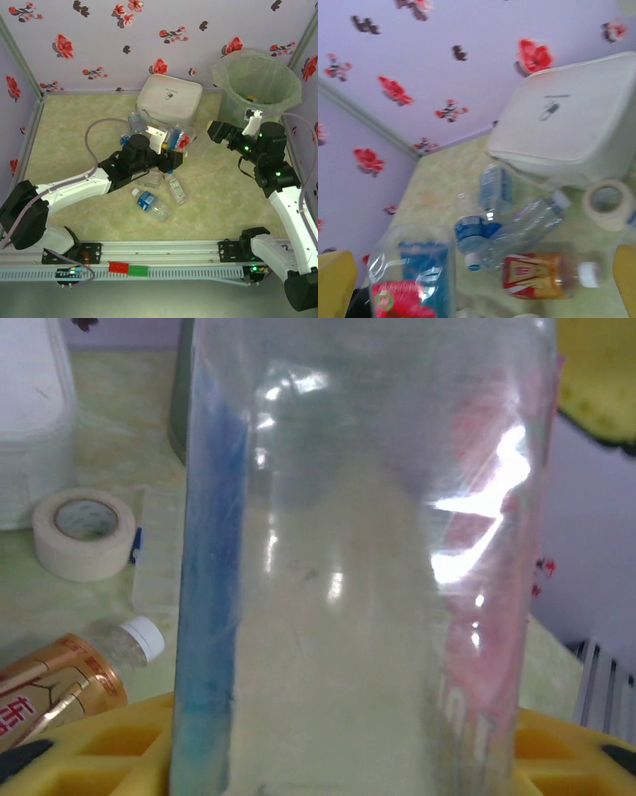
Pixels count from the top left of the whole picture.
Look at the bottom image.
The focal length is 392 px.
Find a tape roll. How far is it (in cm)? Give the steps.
Location: (85, 530)
Edge pixels: (84, 488), (84, 581)
Size in pixels = 581 − 488 = 93 px
Actual size ≈ 7.3 cm
Depth = focal length × actual size / size in pixels = 392 × 7.3 / 93 = 30.8 cm
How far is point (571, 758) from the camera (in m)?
0.064
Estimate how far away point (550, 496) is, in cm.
53.9
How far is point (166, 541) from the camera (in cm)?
33.4
